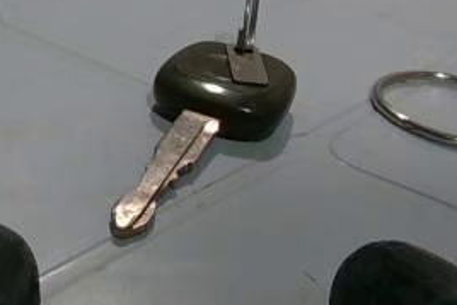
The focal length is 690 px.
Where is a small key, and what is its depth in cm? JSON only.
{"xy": [198, 96], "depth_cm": 18.3}
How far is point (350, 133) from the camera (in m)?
0.194
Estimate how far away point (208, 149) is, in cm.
18.0
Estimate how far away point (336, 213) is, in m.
0.161
